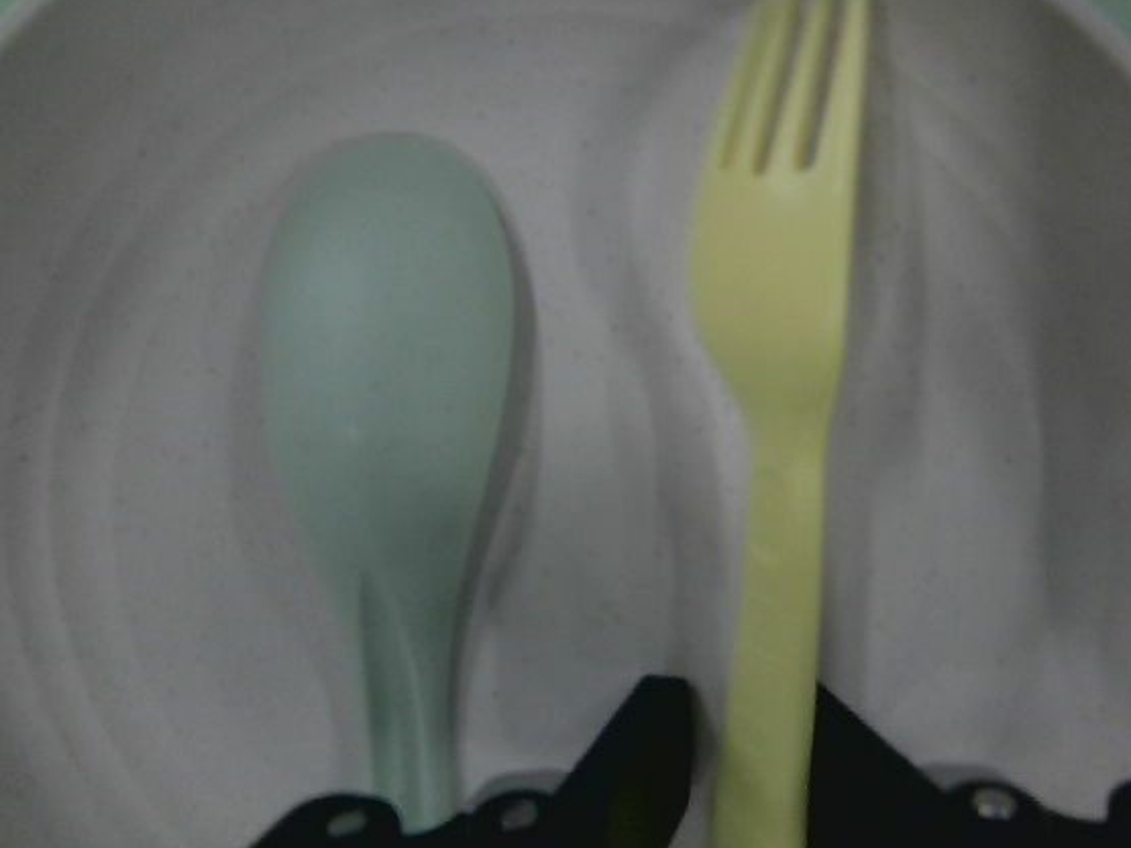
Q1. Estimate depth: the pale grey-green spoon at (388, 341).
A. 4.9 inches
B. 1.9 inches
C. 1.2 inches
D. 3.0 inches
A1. A.

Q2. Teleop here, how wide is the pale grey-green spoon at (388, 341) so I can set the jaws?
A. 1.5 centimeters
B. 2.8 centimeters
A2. B.

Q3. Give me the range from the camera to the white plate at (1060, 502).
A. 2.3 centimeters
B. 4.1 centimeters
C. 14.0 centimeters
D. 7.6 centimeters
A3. C.

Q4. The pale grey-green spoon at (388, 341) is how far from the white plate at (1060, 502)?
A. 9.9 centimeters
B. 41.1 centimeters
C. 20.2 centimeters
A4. A.

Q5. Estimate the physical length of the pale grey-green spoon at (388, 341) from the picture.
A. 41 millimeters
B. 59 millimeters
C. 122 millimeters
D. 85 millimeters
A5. D.

